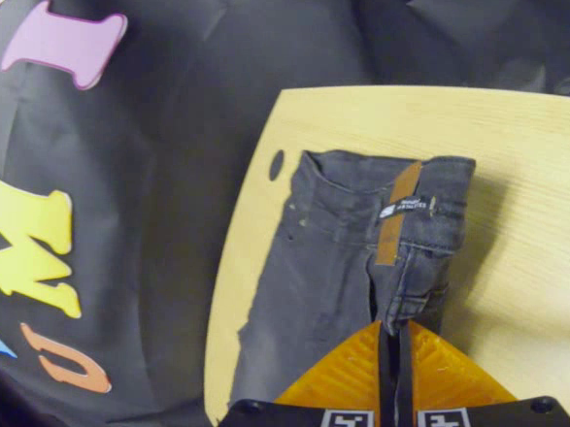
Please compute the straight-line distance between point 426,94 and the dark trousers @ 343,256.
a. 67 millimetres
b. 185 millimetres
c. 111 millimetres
b. 185 millimetres
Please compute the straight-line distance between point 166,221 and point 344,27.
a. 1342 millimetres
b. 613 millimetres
b. 613 millimetres
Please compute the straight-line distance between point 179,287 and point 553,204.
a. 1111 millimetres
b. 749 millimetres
b. 749 millimetres
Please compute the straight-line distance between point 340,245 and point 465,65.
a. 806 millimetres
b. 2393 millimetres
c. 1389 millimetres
a. 806 millimetres
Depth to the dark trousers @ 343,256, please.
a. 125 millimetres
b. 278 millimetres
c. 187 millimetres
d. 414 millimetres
b. 278 millimetres
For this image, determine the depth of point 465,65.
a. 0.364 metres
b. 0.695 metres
b. 0.695 metres
